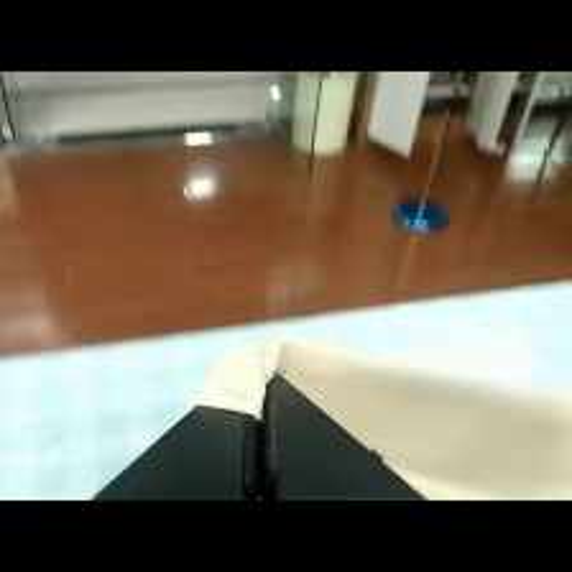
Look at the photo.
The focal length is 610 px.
[request] Compared with the point at (501, 371), is the point at (85, 476) farther from the camera?
[reply] No
[request] How far is the point at (547, 361) away from the point at (57, 394)? Measure in cm. No need to be exact.
[reply] 74 cm
[request] Measure the point at (489, 368) to the point at (501, 371), straight line. Measure in cm. No need to be exact.
[reply] 2 cm
[request] Range to the point at (489, 368)? Measure in cm. No need to be exact.
[reply] 94 cm
[request] Distance of the point at (547, 361) from camera < 190 cm?
[reply] Yes
[request] Tell me the distance from the camera to the point at (491, 330). Measure in cm. No need to be exact.
[reply] 101 cm
[request] Quick one: depth of the point at (39, 407)? Measure in cm. No need to be exact.
[reply] 86 cm
